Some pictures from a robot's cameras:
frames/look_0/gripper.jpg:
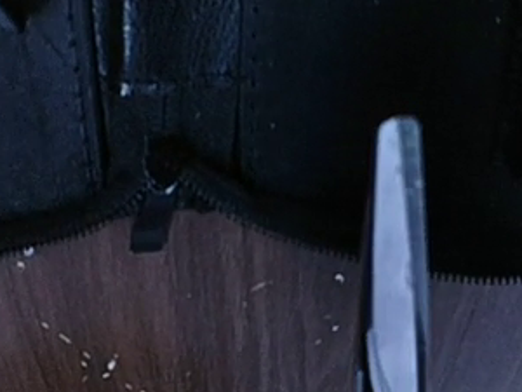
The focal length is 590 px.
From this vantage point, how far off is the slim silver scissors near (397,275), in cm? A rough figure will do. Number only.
8
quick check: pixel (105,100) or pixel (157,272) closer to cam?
pixel (105,100)
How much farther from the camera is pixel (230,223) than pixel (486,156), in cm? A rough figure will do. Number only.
4
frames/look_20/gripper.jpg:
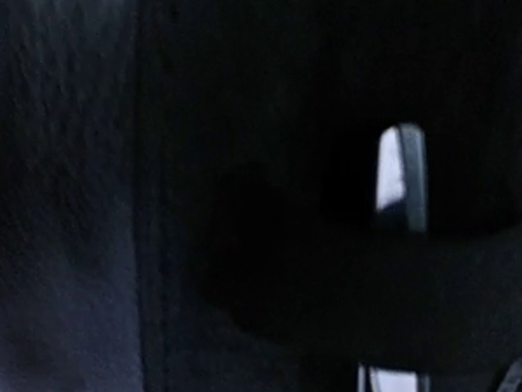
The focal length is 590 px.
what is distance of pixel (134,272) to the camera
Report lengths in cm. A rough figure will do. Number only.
7
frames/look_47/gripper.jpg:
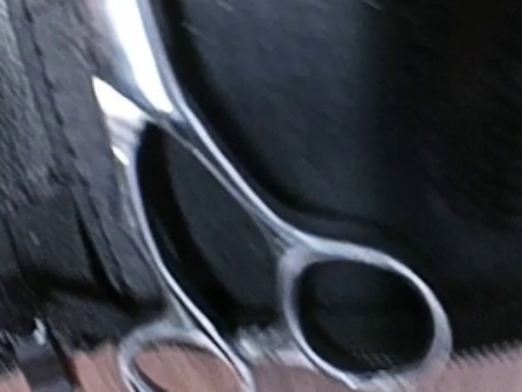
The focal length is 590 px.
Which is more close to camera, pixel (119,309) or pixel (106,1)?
pixel (106,1)
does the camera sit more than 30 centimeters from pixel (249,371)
No
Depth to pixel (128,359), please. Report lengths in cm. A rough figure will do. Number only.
12
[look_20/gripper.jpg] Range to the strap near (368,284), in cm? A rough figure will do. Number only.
6
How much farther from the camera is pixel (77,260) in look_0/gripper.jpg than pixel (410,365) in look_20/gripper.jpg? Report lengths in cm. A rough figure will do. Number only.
9
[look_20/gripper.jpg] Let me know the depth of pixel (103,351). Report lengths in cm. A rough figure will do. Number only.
7
